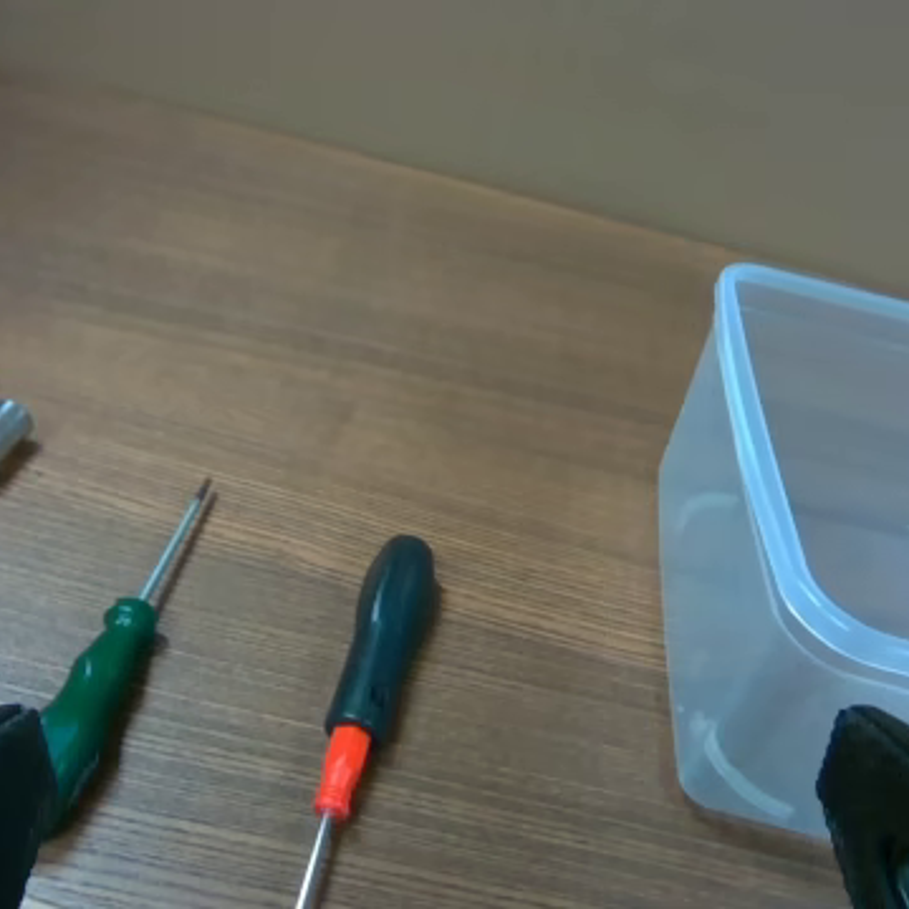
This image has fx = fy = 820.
Which direction, right or left from the camera's perspective, does the green-handled screwdriver at 84,708 travel if someone pushes it directly away from the black-handled screwdriver at 400,582?

Left.

If the green-handled screwdriver at 84,708 started tipping sideways toward the black-handled screwdriver at 400,582, which side of the green-handled screwdriver at 84,708, left or right as the camera sees it, would need a brace?

Right.

